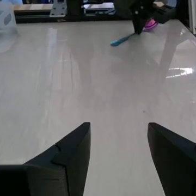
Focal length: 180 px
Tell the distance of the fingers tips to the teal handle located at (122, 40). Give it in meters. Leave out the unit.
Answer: 0.436
